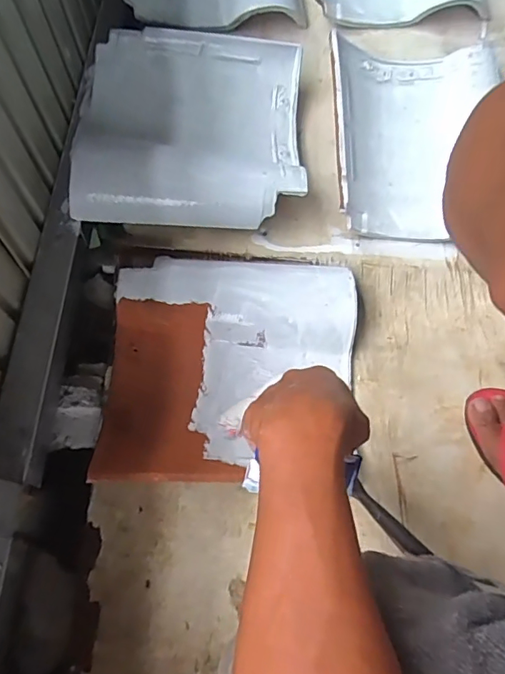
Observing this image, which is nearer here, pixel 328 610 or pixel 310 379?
pixel 328 610

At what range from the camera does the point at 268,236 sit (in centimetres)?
73.4

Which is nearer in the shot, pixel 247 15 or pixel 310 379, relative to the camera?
pixel 310 379

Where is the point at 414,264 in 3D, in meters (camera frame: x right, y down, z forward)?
(0.252, -0.114, 0.767)

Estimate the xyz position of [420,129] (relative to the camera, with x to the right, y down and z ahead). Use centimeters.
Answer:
(28.2, -34.9, 81.6)

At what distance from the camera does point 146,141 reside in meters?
0.716

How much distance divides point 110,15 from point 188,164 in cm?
34.4

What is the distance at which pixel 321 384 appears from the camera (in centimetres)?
37.7

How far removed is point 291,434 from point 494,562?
469 mm

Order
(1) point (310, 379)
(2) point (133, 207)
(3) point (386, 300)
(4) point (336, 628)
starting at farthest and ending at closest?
(3) point (386, 300) > (2) point (133, 207) > (1) point (310, 379) > (4) point (336, 628)

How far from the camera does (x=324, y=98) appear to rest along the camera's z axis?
2.767 feet

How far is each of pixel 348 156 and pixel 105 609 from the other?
2.173ft

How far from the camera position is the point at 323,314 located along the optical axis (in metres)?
0.667

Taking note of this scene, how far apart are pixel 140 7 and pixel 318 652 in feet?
3.070

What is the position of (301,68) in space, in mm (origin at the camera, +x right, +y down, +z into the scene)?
(82, -443, 796)

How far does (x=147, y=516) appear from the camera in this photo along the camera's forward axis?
0.612 m

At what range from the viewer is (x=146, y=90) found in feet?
2.414

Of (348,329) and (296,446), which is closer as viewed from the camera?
(296,446)

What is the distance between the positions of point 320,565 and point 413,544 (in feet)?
1.100

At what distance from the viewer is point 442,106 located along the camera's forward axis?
814mm

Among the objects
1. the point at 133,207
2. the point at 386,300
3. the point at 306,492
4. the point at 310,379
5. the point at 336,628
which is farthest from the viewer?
the point at 386,300

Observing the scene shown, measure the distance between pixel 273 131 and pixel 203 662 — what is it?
710 millimetres

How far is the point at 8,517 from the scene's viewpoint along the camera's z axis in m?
0.515
